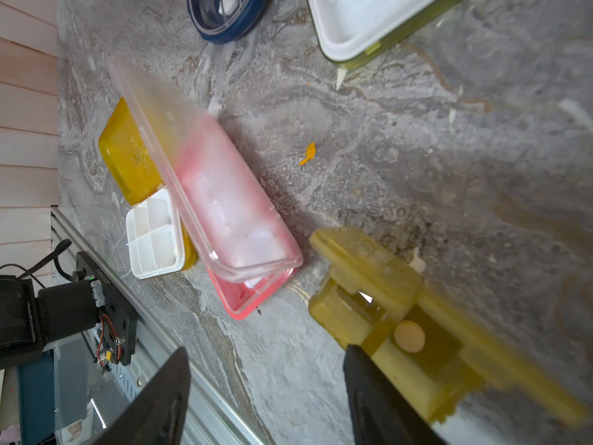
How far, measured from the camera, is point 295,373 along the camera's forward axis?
15.4 cm

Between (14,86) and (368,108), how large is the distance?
0.617 metres

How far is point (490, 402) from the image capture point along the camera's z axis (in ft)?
0.343

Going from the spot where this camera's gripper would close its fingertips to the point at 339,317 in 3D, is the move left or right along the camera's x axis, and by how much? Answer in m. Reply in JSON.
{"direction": "right", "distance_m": 0.028}

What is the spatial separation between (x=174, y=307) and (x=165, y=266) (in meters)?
0.052

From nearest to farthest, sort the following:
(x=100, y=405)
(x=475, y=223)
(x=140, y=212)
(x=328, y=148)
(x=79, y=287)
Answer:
1. (x=475, y=223)
2. (x=328, y=148)
3. (x=140, y=212)
4. (x=79, y=287)
5. (x=100, y=405)

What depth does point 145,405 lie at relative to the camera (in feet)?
0.207

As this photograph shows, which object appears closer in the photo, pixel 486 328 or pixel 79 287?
pixel 486 328

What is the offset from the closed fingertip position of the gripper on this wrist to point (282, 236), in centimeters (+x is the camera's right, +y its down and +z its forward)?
(0.2, -4.3, 3.3)

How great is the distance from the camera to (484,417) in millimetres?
106

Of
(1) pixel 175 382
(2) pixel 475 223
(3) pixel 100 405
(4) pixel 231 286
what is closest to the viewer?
(1) pixel 175 382

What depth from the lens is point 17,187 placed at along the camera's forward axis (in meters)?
0.418

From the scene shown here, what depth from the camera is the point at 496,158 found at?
0.324ft

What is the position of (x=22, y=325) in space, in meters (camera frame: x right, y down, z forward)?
(-0.280, 0.099, 0.225)

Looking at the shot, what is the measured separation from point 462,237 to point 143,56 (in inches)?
11.63

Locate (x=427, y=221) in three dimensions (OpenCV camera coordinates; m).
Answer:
(0.054, 0.000, 0.112)

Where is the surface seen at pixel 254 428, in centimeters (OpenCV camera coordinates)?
(-3.1, 13.7, 17.6)

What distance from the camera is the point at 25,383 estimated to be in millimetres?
485

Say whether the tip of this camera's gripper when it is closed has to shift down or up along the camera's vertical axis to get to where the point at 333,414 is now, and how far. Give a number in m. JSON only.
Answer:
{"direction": "down", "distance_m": 0.049}

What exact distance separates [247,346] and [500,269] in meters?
0.149

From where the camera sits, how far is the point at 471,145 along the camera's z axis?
4.01 inches

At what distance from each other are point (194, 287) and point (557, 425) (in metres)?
0.210

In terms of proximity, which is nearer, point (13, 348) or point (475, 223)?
point (475, 223)

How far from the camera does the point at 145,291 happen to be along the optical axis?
257 millimetres

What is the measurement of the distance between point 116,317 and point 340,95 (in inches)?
12.92

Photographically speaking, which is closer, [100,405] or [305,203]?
[305,203]

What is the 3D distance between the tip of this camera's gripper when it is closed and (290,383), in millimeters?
76
